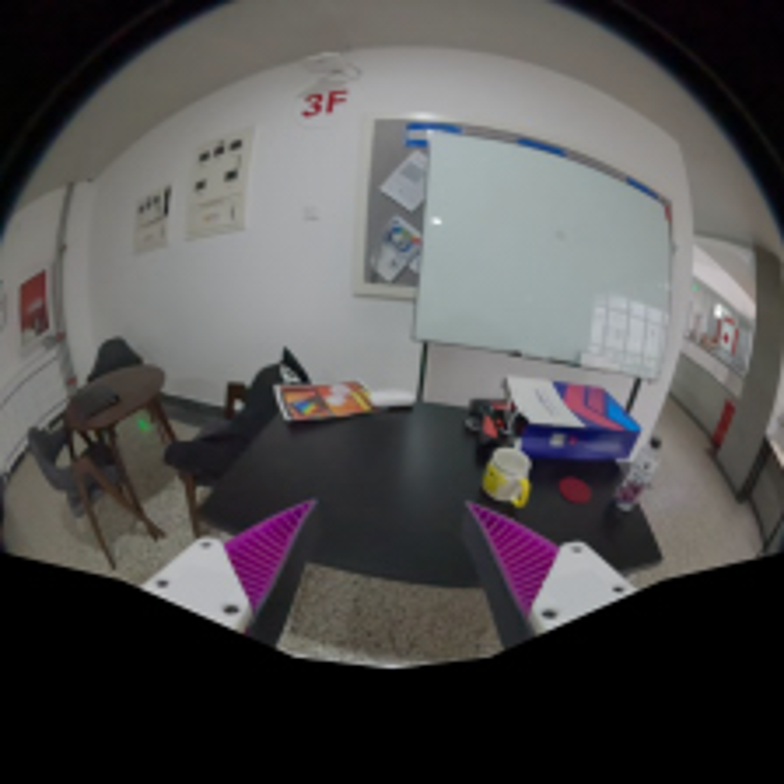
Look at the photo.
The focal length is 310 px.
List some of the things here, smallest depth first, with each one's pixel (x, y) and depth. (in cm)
- clear plastic bottle: [638, 477], 49.6 cm
- yellow mug: [505, 477], 55.8 cm
- red round coaster: [572, 488], 61.5 cm
- blue cardboard box: [547, 418], 73.2 cm
- black chair: [201, 460], 88.1 cm
- colorful magazine: [323, 400], 91.6 cm
- whiteboard: [537, 253], 99.6 cm
- grey bulletin board: [386, 148], 119.6 cm
- white wall poster: [218, 183], 134.0 cm

